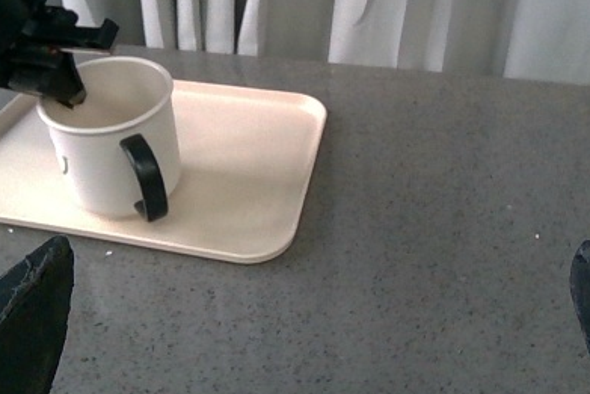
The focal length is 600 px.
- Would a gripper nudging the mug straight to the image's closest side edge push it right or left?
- Left.
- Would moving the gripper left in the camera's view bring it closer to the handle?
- Yes.
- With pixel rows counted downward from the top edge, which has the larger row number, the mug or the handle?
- The handle.
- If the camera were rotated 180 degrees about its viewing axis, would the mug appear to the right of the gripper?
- Yes.
